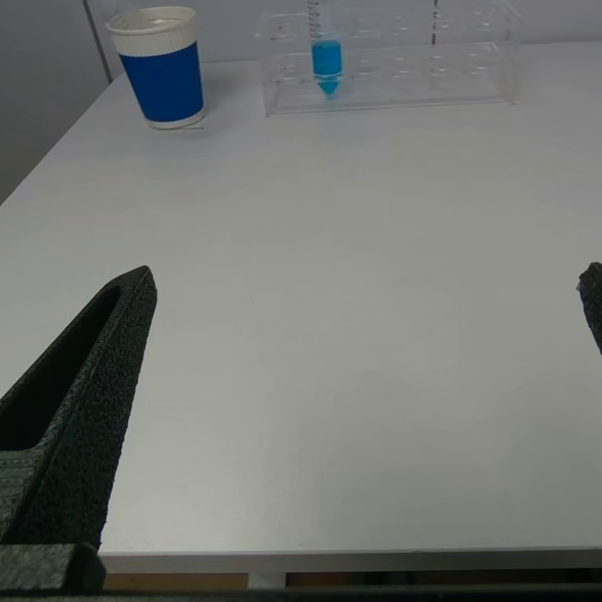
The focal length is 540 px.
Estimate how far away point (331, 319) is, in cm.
30.9
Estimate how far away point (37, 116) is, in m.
0.756
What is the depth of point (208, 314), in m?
0.319
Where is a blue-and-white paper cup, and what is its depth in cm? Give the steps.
Position in the image: (156, 48)
Opposite edges: (126, 71), (199, 65)
Apparent size = sqrt((199 - 126)^2 + (71 - 65)^2) = 73 px
Actual size: about 6.6 cm
Depth = focal length * actual size / apparent size = 540 * 6.6 / 73 = 48.8 cm
